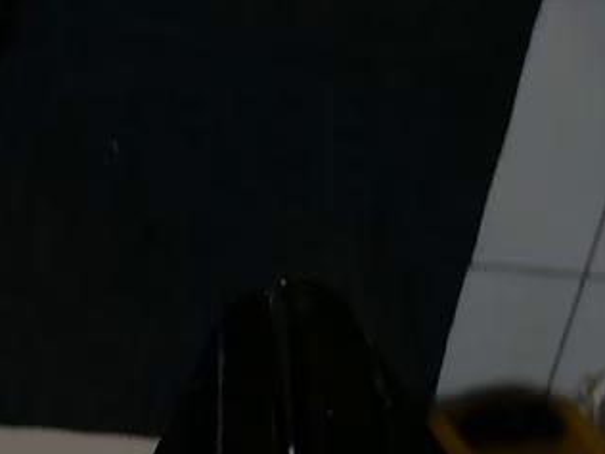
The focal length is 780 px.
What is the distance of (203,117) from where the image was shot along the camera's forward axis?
2.063ft

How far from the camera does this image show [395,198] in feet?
2.258

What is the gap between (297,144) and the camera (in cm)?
65.3

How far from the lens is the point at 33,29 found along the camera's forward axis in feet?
1.870

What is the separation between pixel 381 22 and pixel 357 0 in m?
0.028

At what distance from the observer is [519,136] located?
2.271 ft

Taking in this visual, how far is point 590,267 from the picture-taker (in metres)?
0.744

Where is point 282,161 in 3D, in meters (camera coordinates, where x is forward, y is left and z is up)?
(0.657, 0.018, 0.056)

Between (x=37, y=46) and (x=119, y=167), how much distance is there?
11.9 centimetres

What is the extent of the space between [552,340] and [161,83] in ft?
1.419

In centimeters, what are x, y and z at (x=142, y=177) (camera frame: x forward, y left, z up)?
(64.0, 13.4, 4.2)

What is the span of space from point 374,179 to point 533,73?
159 millimetres

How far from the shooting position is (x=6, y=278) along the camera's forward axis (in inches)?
25.84

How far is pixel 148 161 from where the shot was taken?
635 millimetres

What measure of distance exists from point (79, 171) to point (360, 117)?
23.9 centimetres

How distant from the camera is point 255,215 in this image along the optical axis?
0.671 meters

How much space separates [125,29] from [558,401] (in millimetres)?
530

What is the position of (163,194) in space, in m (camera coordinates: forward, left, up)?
(0.649, 0.118, 0.028)
